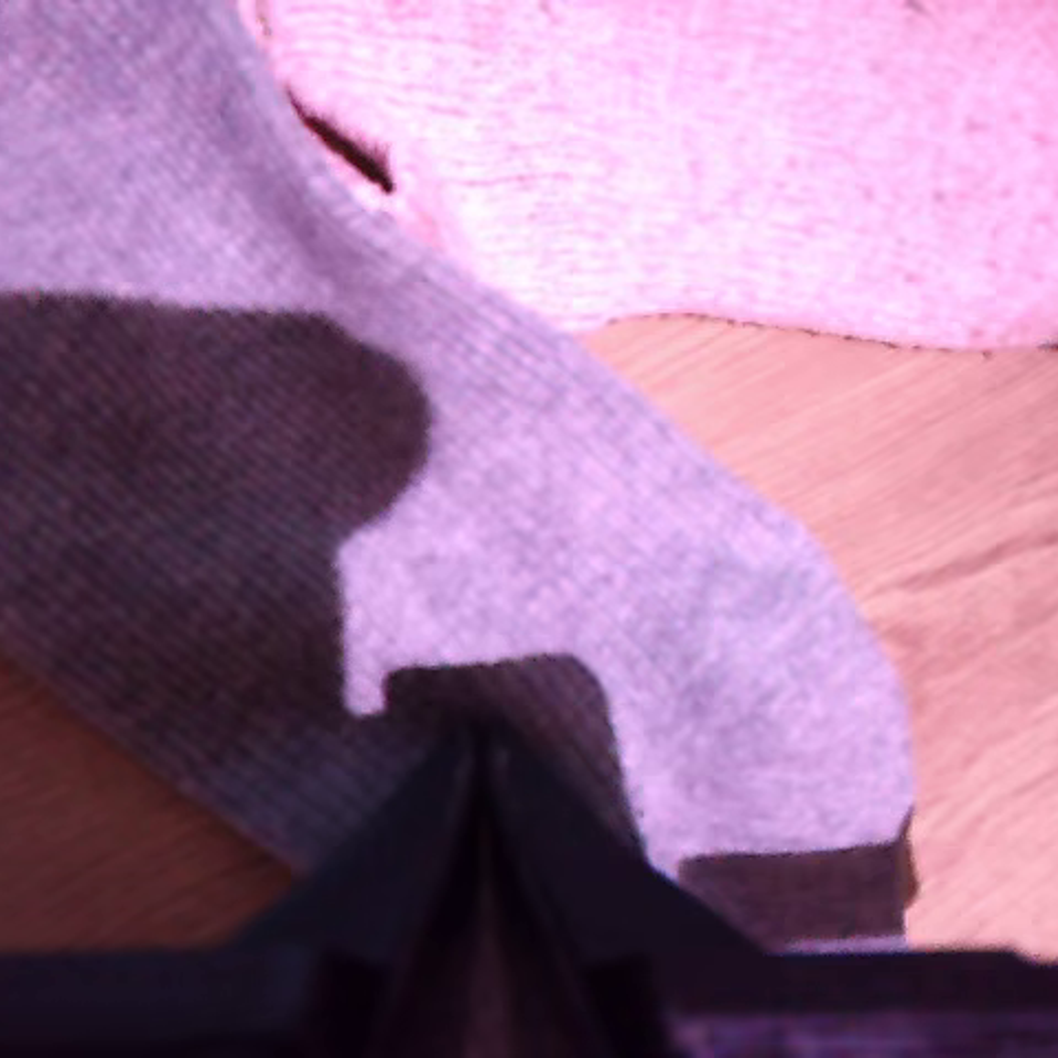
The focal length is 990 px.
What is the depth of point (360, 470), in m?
0.13
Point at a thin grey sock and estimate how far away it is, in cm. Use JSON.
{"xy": [609, 483], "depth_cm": 13.8}
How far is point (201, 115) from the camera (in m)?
0.13
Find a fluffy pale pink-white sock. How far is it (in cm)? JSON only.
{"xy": [787, 157], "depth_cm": 15.8}
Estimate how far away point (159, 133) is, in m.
0.13
